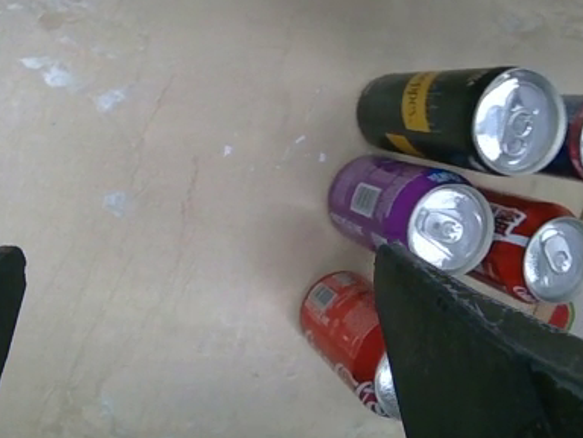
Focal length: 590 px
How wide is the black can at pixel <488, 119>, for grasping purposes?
approx. 5.2 cm
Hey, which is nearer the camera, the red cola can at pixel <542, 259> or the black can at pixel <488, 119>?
the black can
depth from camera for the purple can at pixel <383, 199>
approx. 35.1 cm
